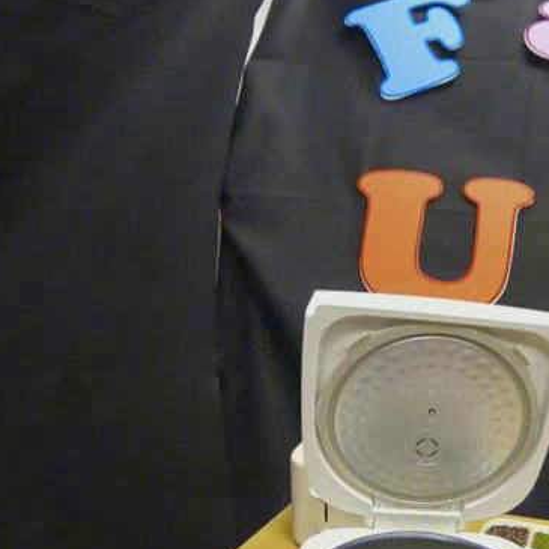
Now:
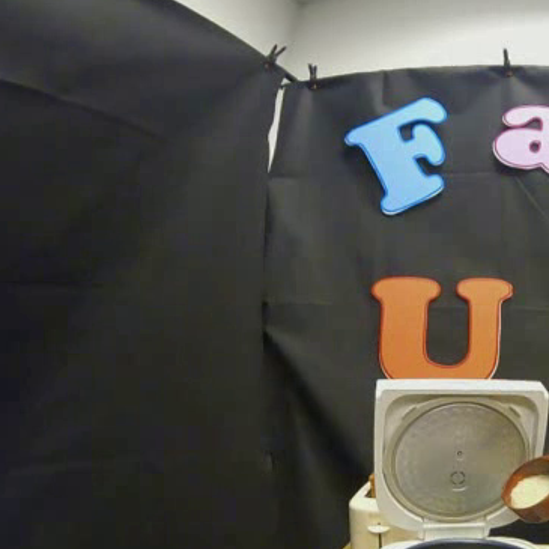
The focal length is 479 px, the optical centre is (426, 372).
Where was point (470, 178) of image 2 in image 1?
[492, 66]
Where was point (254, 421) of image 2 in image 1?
[204, 340]
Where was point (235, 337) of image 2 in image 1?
[186, 238]
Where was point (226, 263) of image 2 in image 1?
[183, 151]
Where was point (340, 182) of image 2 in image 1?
[334, 64]
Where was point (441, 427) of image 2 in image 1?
[406, 371]
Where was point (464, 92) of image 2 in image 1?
out of view
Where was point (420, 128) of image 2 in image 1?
[436, 11]
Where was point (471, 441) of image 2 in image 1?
[450, 394]
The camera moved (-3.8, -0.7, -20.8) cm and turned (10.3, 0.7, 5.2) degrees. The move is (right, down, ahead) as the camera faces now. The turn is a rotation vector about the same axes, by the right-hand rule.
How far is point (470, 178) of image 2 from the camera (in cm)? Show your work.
Same point in image 1: (492, 66)
Lens distortion: too large to triangulate
Depth ≈ 104.3 cm
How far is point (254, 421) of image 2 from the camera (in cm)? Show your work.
Same point in image 1: (204, 340)
Lens distortion: too large to triangulate
Depth ≈ 103.0 cm
